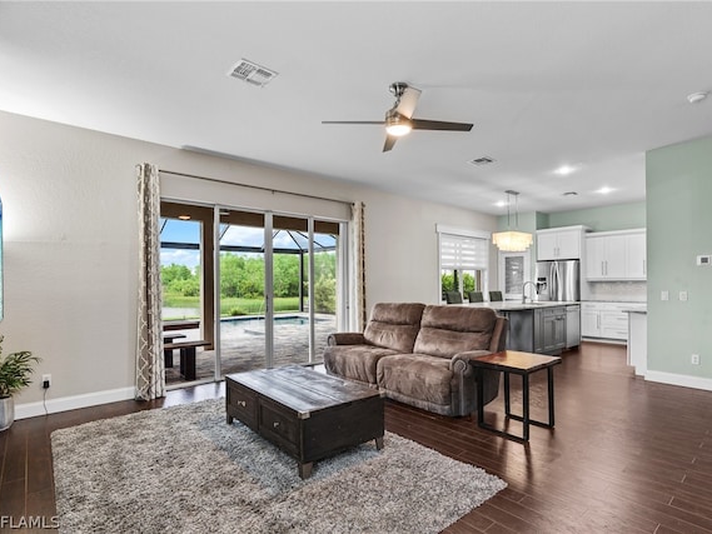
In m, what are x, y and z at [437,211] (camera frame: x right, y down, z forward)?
(1.69, -1.14, 8.20)

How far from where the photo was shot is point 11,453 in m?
3.10

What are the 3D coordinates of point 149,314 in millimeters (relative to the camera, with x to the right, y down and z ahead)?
(-2271, 524, 4513)

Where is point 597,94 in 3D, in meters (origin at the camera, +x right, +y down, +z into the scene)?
(2.08, -1.49, 3.37)

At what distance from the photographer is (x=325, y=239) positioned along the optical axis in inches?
257

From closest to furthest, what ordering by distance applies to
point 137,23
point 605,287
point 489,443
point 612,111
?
point 137,23, point 489,443, point 612,111, point 605,287

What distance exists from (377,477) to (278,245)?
3.98m

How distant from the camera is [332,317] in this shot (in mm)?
6532

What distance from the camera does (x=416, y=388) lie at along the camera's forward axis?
3.81m

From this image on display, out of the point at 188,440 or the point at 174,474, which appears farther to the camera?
the point at 188,440

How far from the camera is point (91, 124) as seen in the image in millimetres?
4165

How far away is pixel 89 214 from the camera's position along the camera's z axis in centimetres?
430

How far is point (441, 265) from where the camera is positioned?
823cm

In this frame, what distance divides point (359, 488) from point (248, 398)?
3.97 feet

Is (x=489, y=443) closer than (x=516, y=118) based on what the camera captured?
Yes

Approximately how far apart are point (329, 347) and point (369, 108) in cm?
274

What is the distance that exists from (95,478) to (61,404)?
190 centimetres

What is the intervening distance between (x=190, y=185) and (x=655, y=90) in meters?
4.92

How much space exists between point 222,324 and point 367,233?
9.23 feet

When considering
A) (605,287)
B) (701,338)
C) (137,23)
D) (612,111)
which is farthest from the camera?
(605,287)

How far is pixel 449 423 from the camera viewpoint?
3.51 metres

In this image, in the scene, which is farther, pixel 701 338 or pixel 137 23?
pixel 701 338

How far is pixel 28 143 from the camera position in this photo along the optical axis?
3.99m
